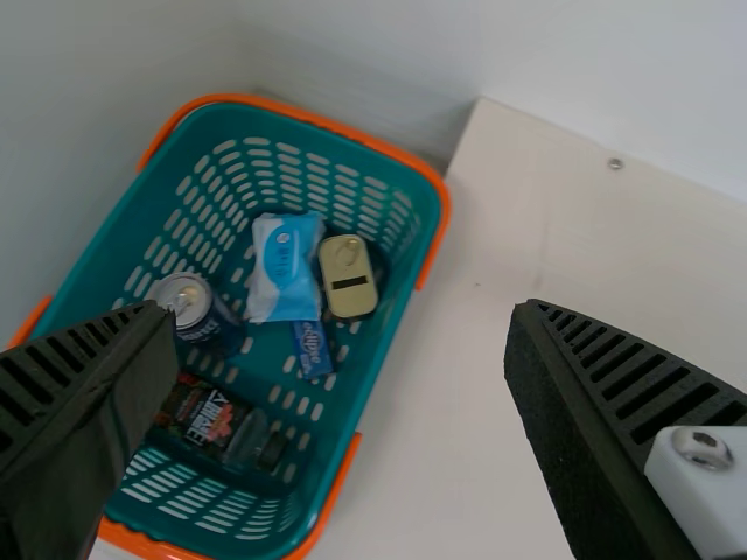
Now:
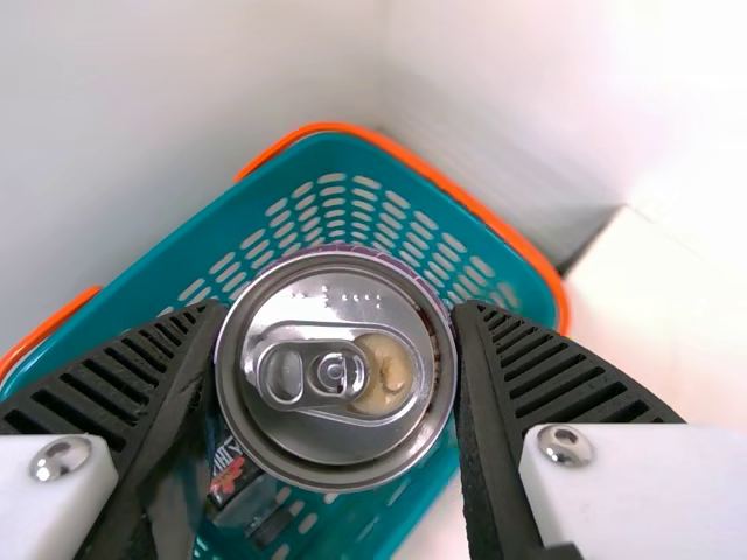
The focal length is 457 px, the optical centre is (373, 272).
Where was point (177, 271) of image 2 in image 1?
[115, 265]
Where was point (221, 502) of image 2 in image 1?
[223, 444]
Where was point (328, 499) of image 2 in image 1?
[314, 418]
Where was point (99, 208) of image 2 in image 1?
[18, 235]
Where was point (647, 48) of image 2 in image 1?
out of view
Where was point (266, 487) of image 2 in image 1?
[258, 421]
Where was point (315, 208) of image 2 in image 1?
[220, 177]
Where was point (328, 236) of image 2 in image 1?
[241, 200]
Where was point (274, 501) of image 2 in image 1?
[268, 430]
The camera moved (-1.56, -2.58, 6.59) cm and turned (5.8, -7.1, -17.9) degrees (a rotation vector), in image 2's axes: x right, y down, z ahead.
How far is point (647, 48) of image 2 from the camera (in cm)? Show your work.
Match in image 1: out of view, so can't triangulate
Estimated depth ≈ 34.8 cm
